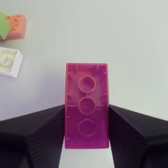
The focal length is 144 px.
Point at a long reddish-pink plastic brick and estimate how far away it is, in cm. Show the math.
Pixel: (85, 92)
Opposite edges: (64, 105), (108, 105)
Apparent span = 108 − 64 = 44 px
Physical span ≈ 3.4 cm
Distance from the camera = focal length × physical span / apparent span = 144 × 3.4 / 44 = 11.1 cm
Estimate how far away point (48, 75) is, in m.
0.18
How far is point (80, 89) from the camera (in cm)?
10.9
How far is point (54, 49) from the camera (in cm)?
18.9
